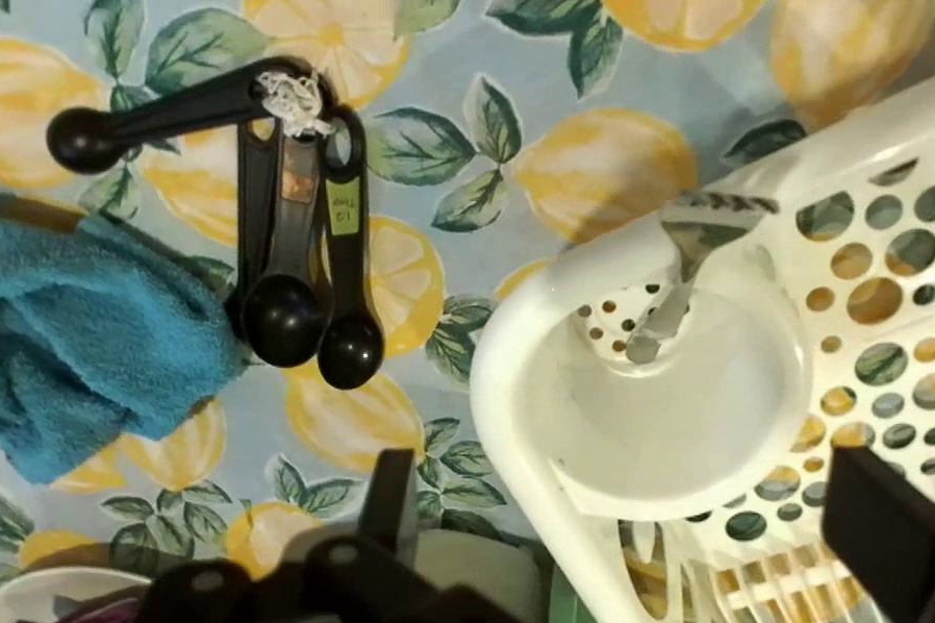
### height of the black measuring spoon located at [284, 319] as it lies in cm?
2.2

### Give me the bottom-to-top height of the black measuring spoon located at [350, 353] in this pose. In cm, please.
1.9

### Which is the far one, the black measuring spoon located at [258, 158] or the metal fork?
black measuring spoon

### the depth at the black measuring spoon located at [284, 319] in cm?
38.1

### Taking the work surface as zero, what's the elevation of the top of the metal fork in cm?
13.4

